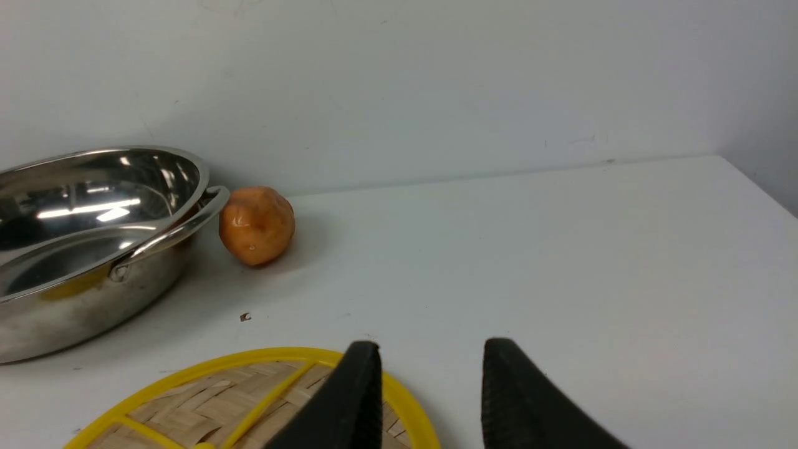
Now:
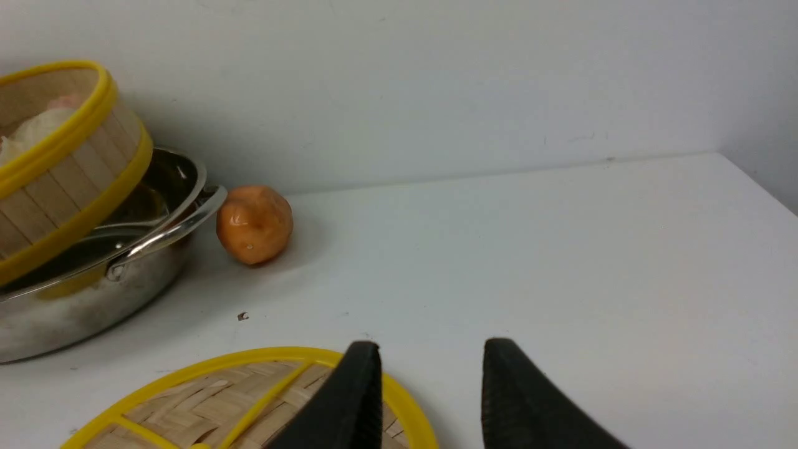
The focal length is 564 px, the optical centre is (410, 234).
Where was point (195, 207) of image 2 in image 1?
[198, 209]
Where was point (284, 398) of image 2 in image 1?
[287, 398]
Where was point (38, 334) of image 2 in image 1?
[42, 334]
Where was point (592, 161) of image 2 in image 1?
[593, 163]
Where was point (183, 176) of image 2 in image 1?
[185, 177]
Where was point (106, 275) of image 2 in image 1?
[109, 276]
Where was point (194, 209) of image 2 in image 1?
[197, 210]
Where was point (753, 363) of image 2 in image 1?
[752, 363]
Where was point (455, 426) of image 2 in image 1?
[456, 426]
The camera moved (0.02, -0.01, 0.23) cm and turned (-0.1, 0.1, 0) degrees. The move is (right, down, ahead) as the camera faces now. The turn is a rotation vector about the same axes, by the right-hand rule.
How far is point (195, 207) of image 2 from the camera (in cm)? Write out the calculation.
Same point in image 1: (198, 209)
Lens distortion: small
With the camera's turn undone = (198, 209) rotated by (0.1, -0.1, 0) degrees = (197, 208)
Shift in x = 197 - 195 = 2 px, too small to triangulate
Estimated depth ≈ 40.3 cm
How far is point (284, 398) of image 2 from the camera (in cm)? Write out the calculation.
Same point in image 1: (287, 398)
Lens distortion: small
With the camera's turn undone = (287, 398) rotated by (0.1, -0.1, 0) degrees = (286, 397)
Shift in x = 286 - 284 = 2 px, too small to triangulate
Estimated depth ≈ 29.9 cm
